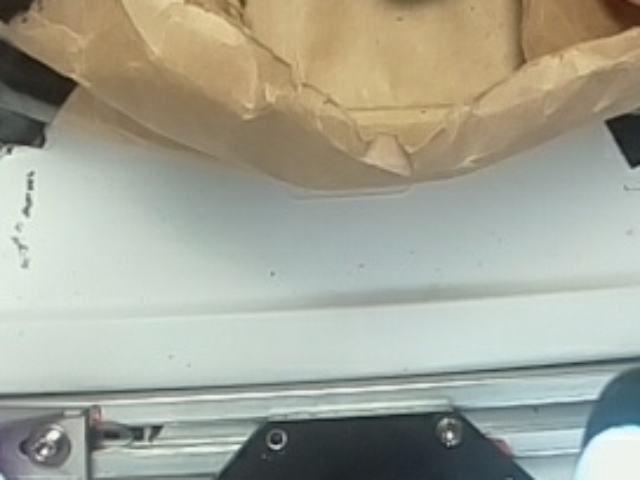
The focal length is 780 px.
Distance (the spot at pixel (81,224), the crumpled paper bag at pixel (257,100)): 6 inches.
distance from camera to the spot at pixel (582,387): 12 inches.
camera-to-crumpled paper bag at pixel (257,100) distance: 7 inches.
